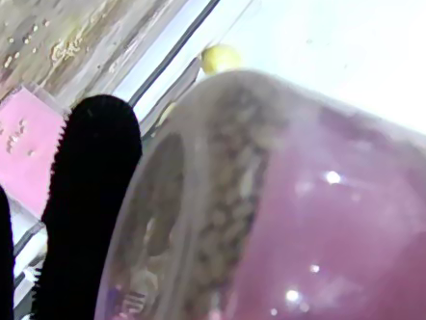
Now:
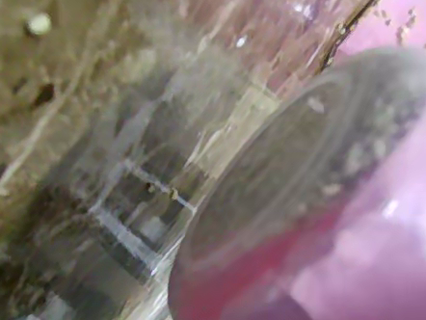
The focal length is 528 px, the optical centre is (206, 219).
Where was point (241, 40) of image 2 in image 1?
out of view
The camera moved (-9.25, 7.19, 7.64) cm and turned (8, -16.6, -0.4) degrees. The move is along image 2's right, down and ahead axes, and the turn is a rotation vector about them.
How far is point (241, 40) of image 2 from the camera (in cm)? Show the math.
Match in image 1: out of view, so can't triangulate
Depth ~ 12.4 cm
